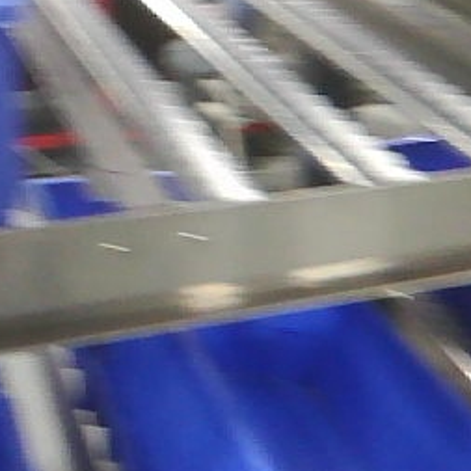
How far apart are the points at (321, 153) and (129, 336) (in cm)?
30.7
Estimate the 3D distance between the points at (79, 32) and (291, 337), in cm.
47.7
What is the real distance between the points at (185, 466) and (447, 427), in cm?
30.3
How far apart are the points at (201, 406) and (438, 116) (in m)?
0.38
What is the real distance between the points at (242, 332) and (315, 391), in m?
0.12
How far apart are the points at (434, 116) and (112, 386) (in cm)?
44.9
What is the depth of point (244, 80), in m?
1.00
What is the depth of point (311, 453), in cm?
113.3
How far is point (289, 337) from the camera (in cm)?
124.2
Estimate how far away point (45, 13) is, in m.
1.17
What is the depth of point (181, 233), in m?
0.68
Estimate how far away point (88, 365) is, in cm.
109.0
